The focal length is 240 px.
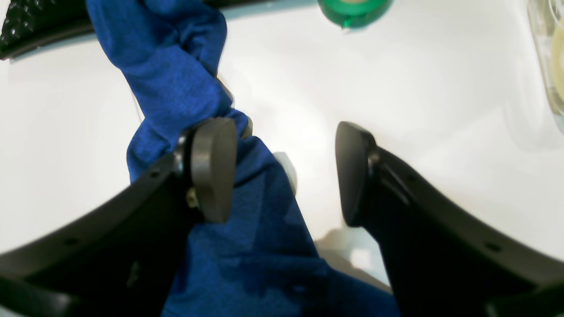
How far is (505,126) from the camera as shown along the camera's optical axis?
6.03 inches

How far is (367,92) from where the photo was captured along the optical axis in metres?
0.171

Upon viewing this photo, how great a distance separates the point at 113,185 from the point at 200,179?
17.0 centimetres

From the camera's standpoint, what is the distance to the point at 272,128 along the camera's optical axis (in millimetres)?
183

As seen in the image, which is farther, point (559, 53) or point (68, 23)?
point (68, 23)

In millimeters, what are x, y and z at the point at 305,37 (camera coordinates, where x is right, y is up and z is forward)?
(17, 92, 183)

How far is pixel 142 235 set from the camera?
0.064 meters

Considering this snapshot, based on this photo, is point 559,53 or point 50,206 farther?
point 50,206

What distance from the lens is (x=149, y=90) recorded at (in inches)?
7.13

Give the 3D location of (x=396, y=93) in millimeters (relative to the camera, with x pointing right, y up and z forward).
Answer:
(79, 45, 167)

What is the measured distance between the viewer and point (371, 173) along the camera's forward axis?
8.5 cm

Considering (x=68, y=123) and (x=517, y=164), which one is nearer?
(x=517, y=164)

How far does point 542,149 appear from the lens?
5.84 inches

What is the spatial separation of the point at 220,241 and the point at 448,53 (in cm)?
20.0

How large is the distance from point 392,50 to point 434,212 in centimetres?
14.6

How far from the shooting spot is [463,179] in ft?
0.510

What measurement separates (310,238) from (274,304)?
0.045m

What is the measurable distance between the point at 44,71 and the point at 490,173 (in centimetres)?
38.3

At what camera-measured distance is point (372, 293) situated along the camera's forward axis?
0.144 metres

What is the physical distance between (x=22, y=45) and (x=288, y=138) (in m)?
0.269

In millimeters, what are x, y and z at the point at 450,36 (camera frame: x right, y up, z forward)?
(115, 83, 164)
